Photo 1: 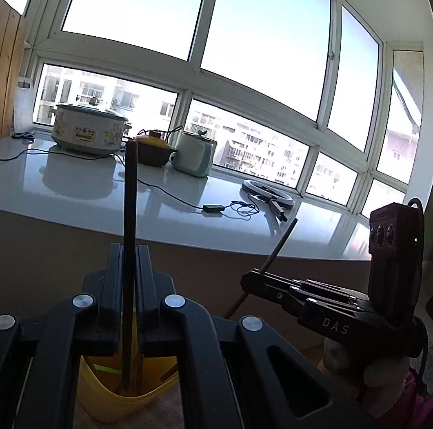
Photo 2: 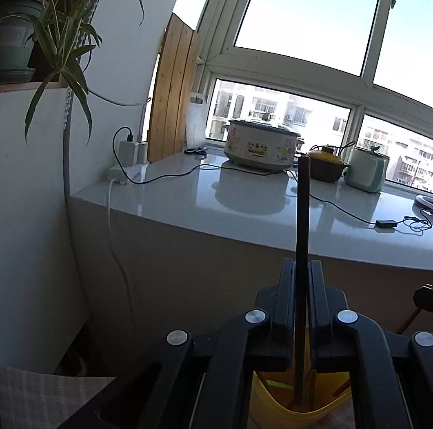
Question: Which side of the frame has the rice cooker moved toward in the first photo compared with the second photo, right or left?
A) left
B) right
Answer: A) left

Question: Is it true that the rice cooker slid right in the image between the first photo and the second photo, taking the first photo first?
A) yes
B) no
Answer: A) yes

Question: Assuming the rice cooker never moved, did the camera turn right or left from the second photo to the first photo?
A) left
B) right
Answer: B) right

